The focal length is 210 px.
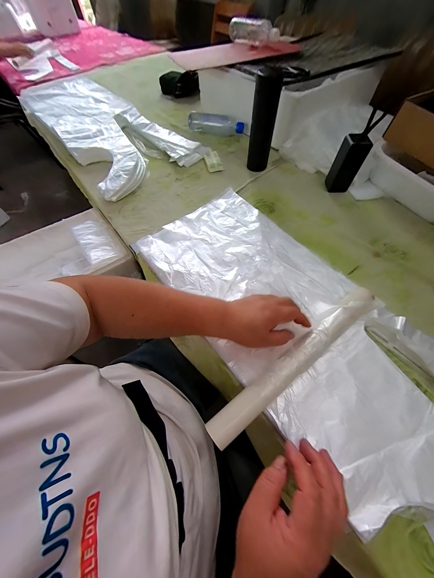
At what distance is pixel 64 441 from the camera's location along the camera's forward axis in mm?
177

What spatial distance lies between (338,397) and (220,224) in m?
0.43

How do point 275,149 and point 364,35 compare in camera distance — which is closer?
point 275,149

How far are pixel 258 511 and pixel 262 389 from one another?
0.426 feet

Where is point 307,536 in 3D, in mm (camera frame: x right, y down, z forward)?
(81, 221, 188)

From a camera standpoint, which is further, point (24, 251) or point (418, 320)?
point (24, 251)

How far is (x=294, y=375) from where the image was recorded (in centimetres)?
32.7

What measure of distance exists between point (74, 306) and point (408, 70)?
162.1 centimetres

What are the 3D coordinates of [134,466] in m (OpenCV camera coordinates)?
(-0.081, 0.175, 0.208)

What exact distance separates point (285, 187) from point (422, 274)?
39.4 cm

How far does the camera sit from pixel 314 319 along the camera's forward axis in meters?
0.37

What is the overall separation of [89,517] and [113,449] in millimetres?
44

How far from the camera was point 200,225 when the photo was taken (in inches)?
21.01

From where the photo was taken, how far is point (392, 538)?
0.27 m

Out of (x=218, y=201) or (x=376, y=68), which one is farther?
(x=376, y=68)

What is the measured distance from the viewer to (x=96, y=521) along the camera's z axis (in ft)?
0.55

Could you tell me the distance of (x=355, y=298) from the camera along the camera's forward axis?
1.246 ft

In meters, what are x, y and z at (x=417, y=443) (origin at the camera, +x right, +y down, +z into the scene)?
(0.289, 0.223, 0.305)

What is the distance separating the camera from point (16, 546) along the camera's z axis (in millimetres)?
128

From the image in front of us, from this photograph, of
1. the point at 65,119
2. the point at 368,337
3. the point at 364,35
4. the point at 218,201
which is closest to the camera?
the point at 368,337

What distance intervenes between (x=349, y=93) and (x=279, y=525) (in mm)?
1013

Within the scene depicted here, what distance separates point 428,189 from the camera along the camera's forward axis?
489 millimetres

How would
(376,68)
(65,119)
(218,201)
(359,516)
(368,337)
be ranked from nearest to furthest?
(359,516)
(368,337)
(218,201)
(376,68)
(65,119)
